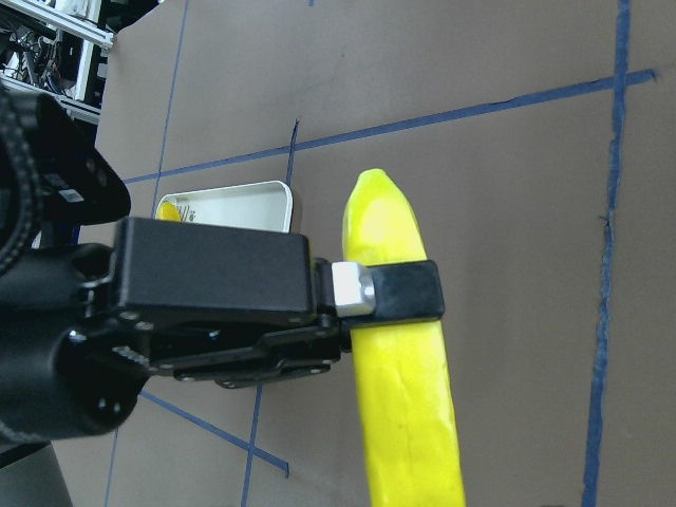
- camera to point (29, 171) distance pls
In cm, please. Digits only.
= 14.7
- how far away is point (62, 269) from the camera in this shot
In cm, please. Digits only.
= 16.2
- What is the depth value of point (558, 341), in cm? Digits only.
= 38.3
- distance from camera to point (320, 162), in cm? Digits only.
= 61.5
- which one closer to camera, point (119, 371) or point (48, 372)?
= point (48, 372)
